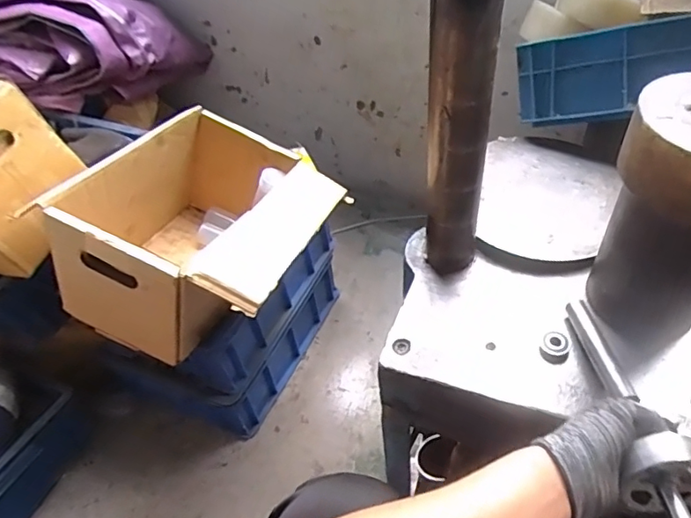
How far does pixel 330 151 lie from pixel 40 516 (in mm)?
951

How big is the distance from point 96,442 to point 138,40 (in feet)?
2.453

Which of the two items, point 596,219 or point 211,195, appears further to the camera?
point 211,195

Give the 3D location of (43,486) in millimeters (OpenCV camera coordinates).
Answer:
(-500, 385, 957)

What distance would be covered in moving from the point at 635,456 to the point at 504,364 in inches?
7.47

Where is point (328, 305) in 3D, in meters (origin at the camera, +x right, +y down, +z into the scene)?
(-0.032, 0.104, 1.181)

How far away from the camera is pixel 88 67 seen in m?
1.050

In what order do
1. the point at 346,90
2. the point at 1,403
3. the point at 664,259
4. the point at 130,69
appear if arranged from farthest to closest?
the point at 346,90 > the point at 130,69 > the point at 1,403 > the point at 664,259

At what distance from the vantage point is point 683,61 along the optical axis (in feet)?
2.151

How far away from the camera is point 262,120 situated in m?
1.394

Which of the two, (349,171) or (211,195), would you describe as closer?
(211,195)

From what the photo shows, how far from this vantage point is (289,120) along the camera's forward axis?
54.02 inches

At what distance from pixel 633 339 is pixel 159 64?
1024 mm

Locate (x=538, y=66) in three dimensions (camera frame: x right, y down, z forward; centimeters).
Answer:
(28.4, -28.3, 75.3)

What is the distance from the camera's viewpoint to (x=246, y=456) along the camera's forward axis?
0.988 m

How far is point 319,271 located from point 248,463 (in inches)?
15.03

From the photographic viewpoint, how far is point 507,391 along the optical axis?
54.2 cm

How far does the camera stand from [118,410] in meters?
1.006

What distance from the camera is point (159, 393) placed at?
1.002m

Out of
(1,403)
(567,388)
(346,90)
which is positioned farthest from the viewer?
(346,90)

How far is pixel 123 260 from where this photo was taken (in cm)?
67.4

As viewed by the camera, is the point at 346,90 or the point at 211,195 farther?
the point at 346,90

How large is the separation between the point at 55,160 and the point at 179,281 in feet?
0.981
